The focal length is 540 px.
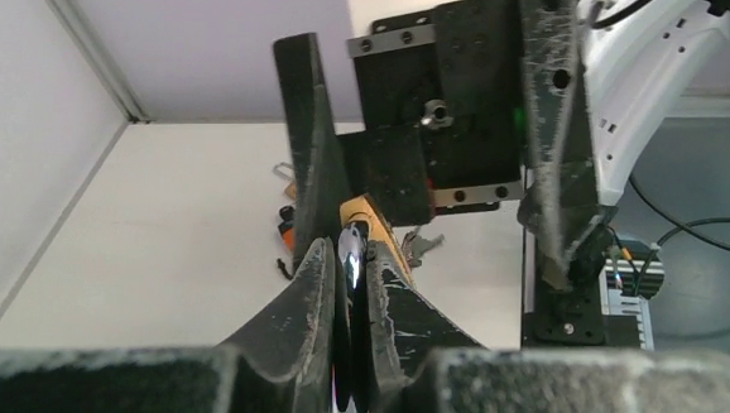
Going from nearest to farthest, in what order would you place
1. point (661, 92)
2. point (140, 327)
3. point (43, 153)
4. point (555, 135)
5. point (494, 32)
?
point (555, 135) → point (494, 32) → point (661, 92) → point (140, 327) → point (43, 153)

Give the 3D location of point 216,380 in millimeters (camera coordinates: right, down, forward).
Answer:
(-9, 11, 34)

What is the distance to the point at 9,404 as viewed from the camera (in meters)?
0.033

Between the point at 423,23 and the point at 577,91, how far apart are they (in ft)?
0.256

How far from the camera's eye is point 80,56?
91.4 cm

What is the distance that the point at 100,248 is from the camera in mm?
816

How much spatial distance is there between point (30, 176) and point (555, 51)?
2.823 ft

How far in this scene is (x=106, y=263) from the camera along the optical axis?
31.21 inches

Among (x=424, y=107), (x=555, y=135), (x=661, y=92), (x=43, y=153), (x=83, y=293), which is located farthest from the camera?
(x=43, y=153)

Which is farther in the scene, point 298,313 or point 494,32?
point 494,32

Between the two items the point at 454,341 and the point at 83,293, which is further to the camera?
the point at 83,293

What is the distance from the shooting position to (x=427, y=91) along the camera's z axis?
25.7 centimetres

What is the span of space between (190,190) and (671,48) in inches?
26.72

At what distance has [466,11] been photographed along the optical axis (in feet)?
0.757

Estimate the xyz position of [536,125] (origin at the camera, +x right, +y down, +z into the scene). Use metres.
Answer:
(0.064, -0.031, 0.204)

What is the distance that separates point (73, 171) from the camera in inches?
36.01

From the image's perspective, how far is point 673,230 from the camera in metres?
0.645

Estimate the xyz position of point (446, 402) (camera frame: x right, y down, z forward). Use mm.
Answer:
(5, 12, 33)

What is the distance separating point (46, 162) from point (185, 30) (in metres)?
0.307

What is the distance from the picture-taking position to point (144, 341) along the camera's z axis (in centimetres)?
69.6

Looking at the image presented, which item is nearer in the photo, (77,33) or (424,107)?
(424,107)

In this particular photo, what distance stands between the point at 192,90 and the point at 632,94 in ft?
2.449
